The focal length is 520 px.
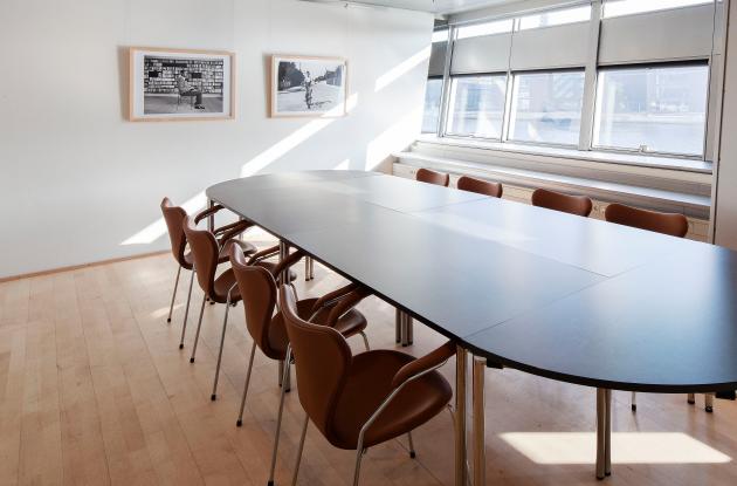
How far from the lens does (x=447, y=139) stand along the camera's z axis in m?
6.88

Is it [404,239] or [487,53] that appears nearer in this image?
[404,239]

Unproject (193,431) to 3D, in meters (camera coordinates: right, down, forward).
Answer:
(-0.78, 0.84, 2.34)

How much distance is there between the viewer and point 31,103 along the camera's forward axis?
13.4 ft

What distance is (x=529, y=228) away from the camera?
104 inches

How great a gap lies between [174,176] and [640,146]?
14.6ft

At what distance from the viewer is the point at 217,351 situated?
3.09 metres

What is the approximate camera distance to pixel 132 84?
14.6 ft

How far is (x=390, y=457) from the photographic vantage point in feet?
7.16

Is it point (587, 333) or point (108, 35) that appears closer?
point (587, 333)

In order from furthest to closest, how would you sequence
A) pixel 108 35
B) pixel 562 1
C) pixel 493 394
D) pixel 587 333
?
pixel 562 1 > pixel 108 35 > pixel 493 394 > pixel 587 333

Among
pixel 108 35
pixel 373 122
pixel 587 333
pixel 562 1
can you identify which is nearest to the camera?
pixel 587 333

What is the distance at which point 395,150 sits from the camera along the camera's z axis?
268 inches

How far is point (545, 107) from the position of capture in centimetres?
587

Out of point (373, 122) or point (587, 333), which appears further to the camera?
point (373, 122)

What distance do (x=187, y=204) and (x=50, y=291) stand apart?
148 cm

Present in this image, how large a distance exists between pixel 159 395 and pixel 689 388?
2317 millimetres

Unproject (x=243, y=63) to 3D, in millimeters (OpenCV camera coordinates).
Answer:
(-1223, -1758, 5148)

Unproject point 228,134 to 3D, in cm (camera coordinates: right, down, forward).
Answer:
(-139, -108, 522)

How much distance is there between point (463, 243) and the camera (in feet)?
7.91

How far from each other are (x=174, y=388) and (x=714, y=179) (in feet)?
11.5

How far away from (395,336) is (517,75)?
414 centimetres

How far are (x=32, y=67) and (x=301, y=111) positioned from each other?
2487 millimetres
